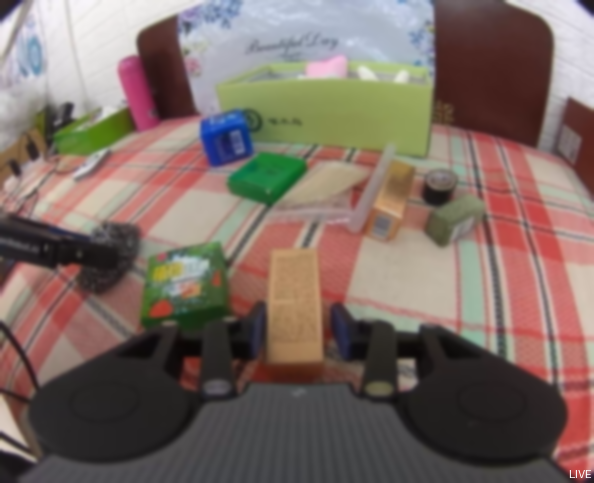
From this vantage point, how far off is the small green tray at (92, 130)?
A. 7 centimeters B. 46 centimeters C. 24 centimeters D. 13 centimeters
B. 46 centimeters
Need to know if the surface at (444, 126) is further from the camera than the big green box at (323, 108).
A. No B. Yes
B. Yes
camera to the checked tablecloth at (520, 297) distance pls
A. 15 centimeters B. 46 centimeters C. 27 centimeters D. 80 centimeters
A. 15 centimeters
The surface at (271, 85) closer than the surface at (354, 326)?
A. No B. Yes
A. No
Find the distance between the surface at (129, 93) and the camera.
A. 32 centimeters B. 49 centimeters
B. 49 centimeters
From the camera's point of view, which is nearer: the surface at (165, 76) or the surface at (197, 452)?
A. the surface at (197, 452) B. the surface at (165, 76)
A. the surface at (197, 452)
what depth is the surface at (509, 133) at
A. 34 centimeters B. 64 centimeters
A. 34 centimeters
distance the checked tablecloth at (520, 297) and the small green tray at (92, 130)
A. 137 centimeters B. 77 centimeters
B. 77 centimeters
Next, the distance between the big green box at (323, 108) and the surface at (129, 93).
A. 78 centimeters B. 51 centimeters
B. 51 centimeters
